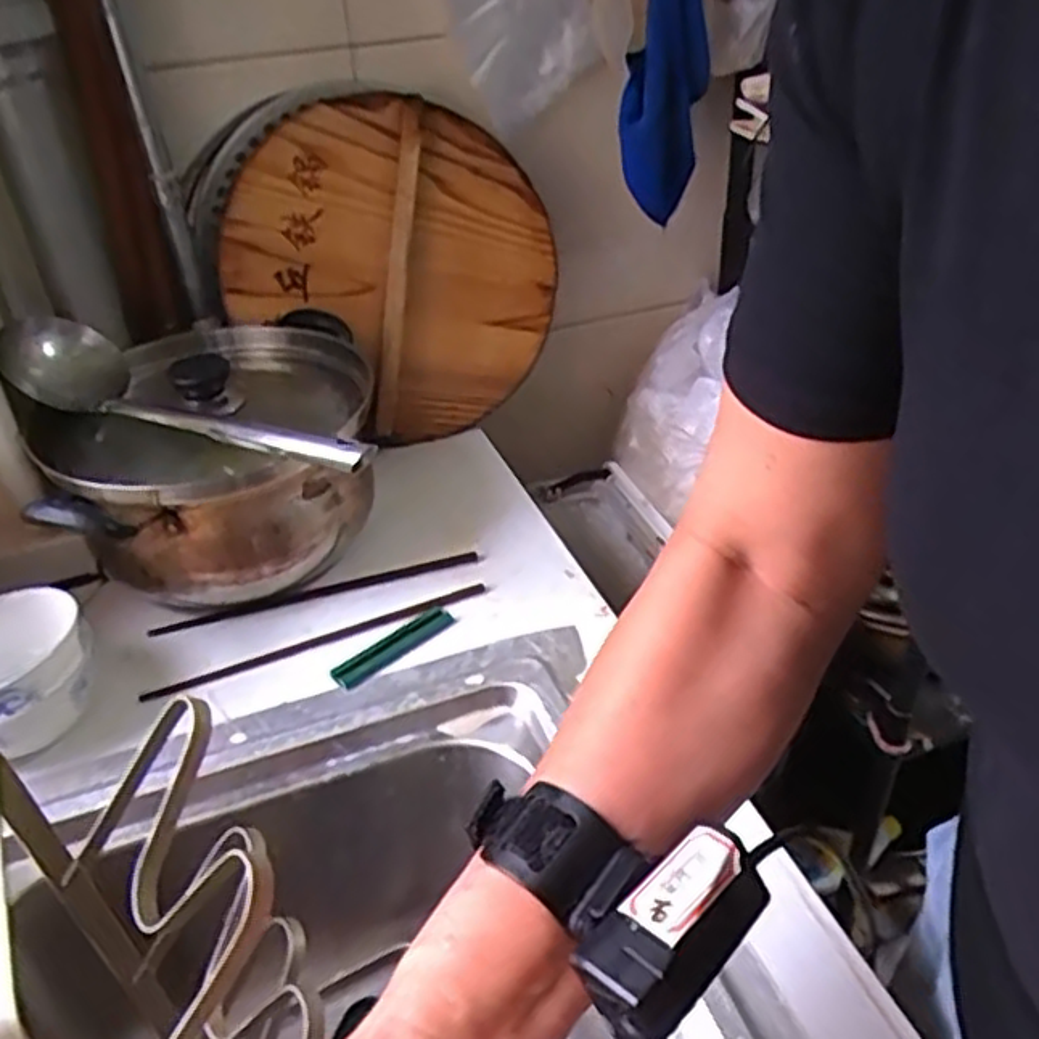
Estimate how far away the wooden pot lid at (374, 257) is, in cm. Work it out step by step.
Edge pixels: (385, 92), (387, 444)
True size ~ 32.2 cm
Size in the image = sqrt((387 - 385)**2 + (444 - 92)**2) = 352 px
Focal length ~ 920 px
Distance = focal length * true size / size in the image = 920 * 32.2 / 352 = 84.2 cm
